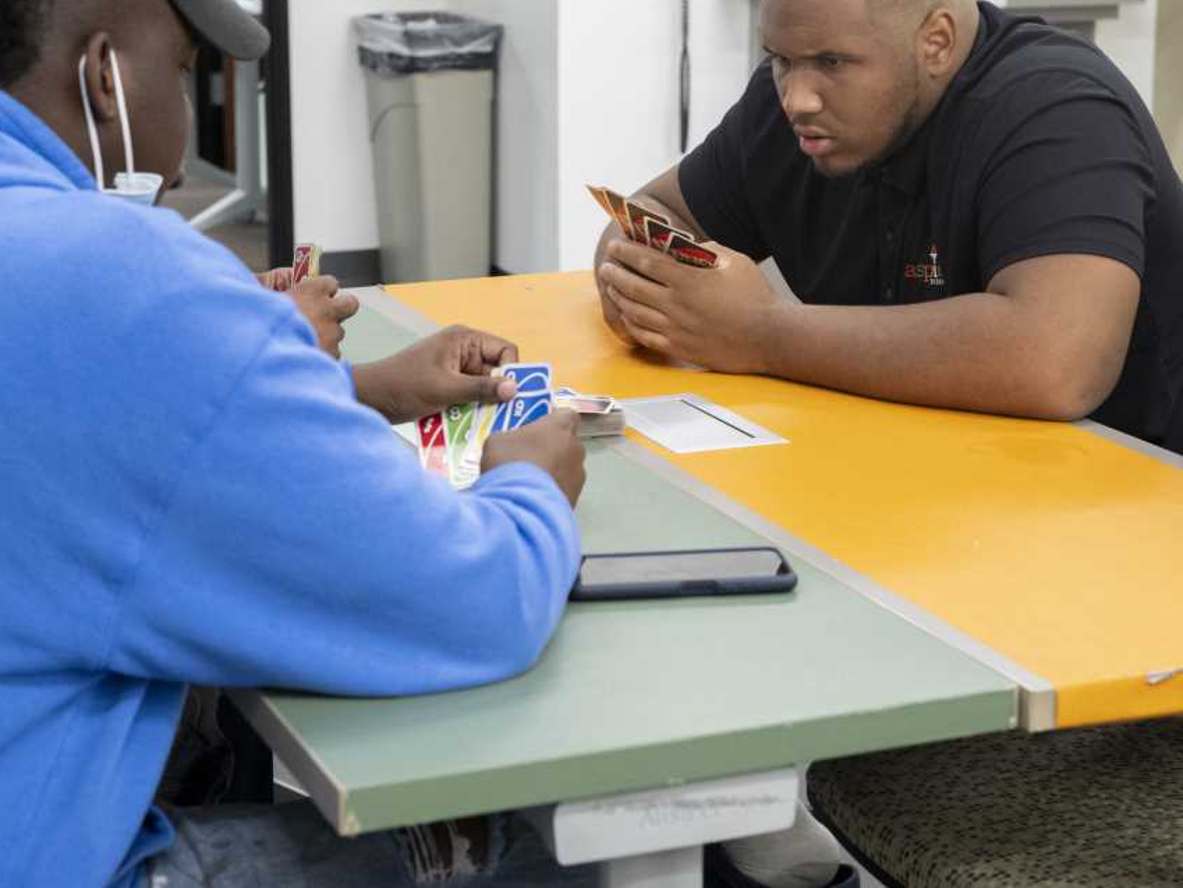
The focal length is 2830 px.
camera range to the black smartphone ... 7ft.
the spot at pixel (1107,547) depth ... 8ft.
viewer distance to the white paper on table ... 9ft.
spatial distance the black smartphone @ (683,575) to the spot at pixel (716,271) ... 2ft.
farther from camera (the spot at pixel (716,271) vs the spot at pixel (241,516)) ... The spot at pixel (716,271).
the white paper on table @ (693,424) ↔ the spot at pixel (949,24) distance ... 2ft.
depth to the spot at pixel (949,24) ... 9ft.
